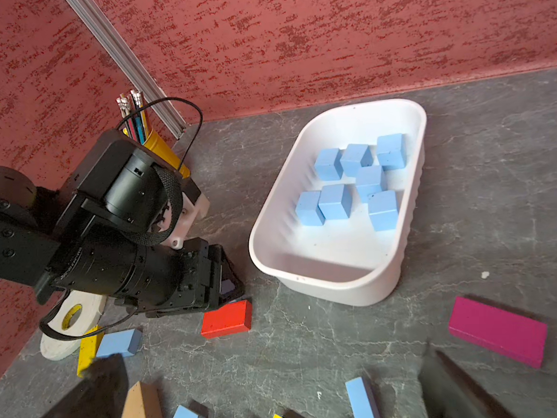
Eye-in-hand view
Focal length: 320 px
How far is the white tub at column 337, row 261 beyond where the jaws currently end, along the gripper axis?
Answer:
About 233 mm.
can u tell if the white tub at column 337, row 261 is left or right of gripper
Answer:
Right.
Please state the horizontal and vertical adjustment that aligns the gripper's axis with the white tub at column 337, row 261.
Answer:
75 mm to the right; 140 mm down.
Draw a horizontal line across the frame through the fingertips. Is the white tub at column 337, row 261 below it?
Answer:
No.
